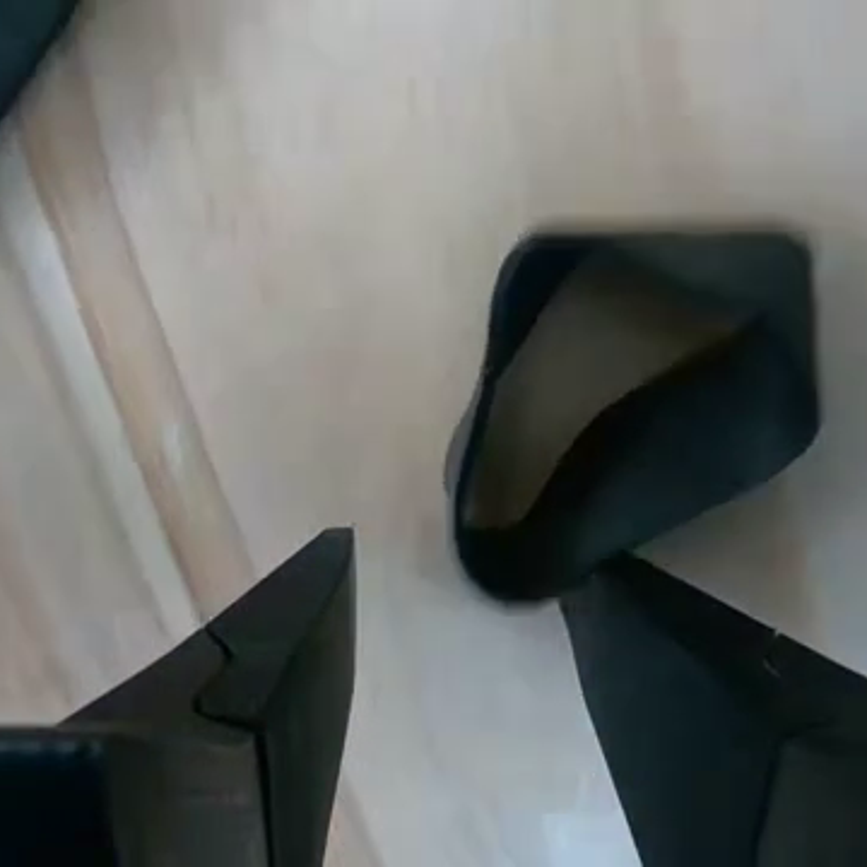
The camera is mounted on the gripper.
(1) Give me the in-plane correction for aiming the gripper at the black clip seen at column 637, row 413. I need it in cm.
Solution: right: 2.1 centimeters; up: 2.6 centimeters
